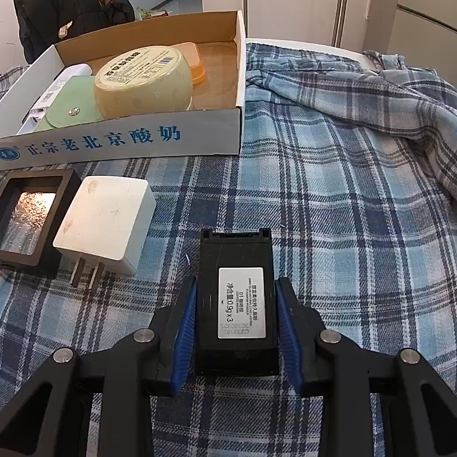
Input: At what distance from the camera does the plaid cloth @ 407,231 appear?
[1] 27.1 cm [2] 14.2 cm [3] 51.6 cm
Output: 2
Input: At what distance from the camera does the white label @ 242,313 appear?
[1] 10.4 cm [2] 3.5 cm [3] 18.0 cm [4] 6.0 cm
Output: 1
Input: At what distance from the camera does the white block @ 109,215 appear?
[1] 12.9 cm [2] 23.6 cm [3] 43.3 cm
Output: 1
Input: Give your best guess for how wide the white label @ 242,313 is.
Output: 1.9 cm
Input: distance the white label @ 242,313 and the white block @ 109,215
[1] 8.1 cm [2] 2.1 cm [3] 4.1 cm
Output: 1
